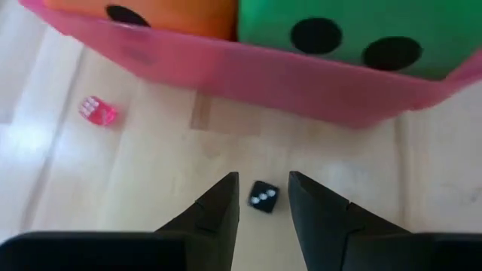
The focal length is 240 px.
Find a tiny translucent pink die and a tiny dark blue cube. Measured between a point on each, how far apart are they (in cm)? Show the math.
Tiny translucent pink die: at (96, 110), depth: about 14.8 cm
Tiny dark blue cube: at (263, 194), depth: about 11.9 cm
Offset in the image plane: about 11.0 cm
Depth offset = 14.8 - 11.9 = 2.9 cm
Straight-line distance = sqrt(offset in the image plane^2 + depth offset^2) = sqrt(11.0^2 + 2.9^2) = 11.4 cm
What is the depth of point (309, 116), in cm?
13.6
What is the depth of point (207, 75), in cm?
11.8
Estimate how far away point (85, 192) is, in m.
0.147
